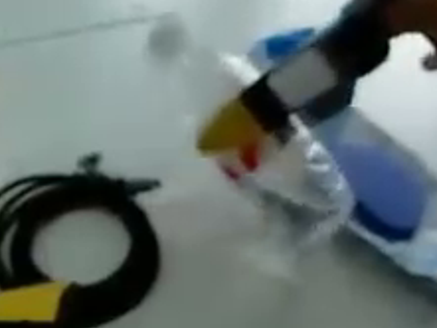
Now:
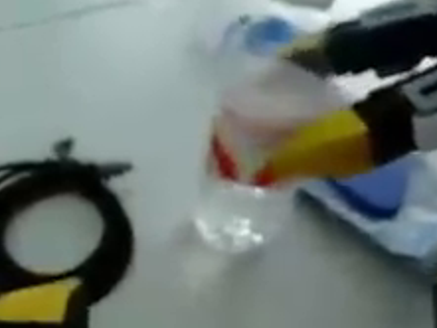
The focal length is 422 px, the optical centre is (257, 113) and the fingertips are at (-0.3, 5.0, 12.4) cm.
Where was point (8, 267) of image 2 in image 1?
[35, 278]
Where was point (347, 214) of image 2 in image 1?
[366, 235]
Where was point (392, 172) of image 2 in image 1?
[408, 193]
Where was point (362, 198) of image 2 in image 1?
[380, 219]
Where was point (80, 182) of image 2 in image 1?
[105, 197]
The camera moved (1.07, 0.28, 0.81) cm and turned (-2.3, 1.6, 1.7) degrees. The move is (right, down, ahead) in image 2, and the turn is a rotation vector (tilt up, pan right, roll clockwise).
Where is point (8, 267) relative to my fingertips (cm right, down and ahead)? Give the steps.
Match in image 1: (35, 278)
Lens distortion: too large to triangulate
Depth by eye: about 18.6 cm
Right of the camera: about -13.4 cm
Down from the camera: about 8.3 cm
From the fingertips = (right, down, depth) - fingertips = (-13.4, 8.3, 18.6) - (-0.3, 5.0, 12.4) = (-13.1, 3.3, 6.2) cm
Between the fingers? no
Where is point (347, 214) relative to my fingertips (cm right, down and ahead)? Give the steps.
Match in image 1: (366, 235)
Lens distortion: too large to triangulate
Depth by eye: about 28.5 cm
Right of the camera: about 6.2 cm
Down from the camera: about 7.1 cm
From the fingertips = (right, down, depth) - fingertips = (6.2, 7.1, 28.5) - (-0.3, 5.0, 12.4) = (6.5, 2.1, 16.1) cm
Between the fingers? no
